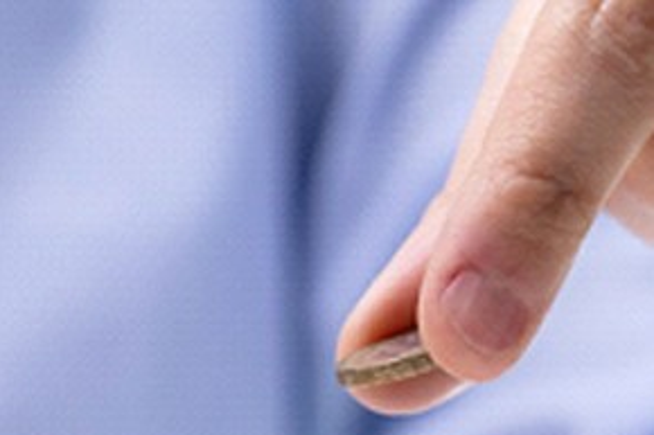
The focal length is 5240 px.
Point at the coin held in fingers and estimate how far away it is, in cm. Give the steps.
Position in the image: (386, 361)
Opposite edges: (337, 375), (427, 350)
Span in the image = √((427 - 337)² + (375 - 350)²) = 93 px
Real span ≈ 1.2 cm
Distance = focal length · real span / span in the image = 5240 · 1.2 / 93 = 67.6 cm
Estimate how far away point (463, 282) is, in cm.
64.3
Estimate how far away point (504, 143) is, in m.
0.64
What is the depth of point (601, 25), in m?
0.64
